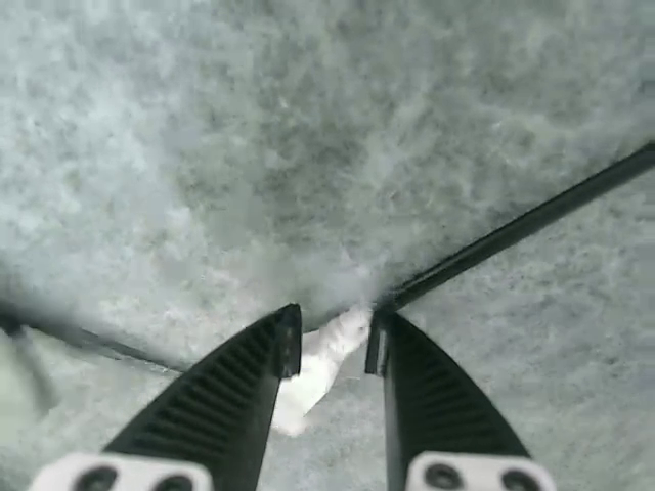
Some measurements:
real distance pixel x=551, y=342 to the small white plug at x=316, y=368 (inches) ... 2.6
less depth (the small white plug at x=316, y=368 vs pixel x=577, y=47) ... pixel x=577, y=47
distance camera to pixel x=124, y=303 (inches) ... 5.2
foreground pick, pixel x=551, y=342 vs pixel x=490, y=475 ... pixel x=490, y=475
